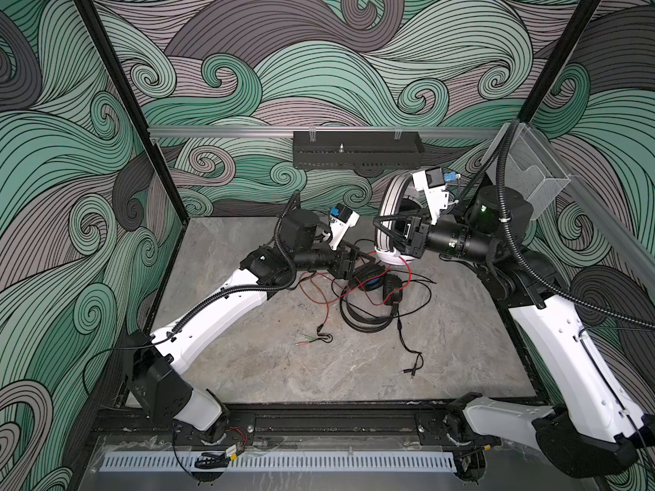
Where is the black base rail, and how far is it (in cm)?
(376, 420), 76.6 cm
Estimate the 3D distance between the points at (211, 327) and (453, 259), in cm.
95.5
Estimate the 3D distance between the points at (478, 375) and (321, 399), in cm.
44.7
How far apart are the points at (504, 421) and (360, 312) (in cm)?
48.1
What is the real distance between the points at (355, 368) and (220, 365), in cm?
38.8
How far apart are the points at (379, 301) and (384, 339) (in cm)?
12.7
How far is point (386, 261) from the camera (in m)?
0.663
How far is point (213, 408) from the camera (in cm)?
61.8
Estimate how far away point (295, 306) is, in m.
0.984
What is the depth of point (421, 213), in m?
0.512
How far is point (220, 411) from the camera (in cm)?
63.7
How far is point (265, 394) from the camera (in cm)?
80.8
